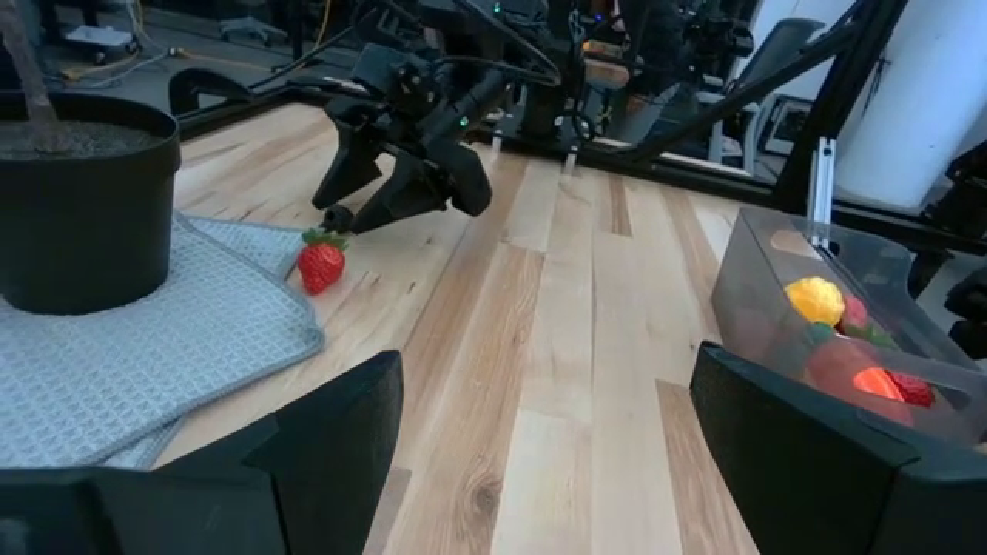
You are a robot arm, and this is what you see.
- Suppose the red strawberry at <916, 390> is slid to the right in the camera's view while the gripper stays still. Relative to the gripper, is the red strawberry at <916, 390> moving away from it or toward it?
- Away from it
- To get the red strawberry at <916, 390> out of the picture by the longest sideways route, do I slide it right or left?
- Left
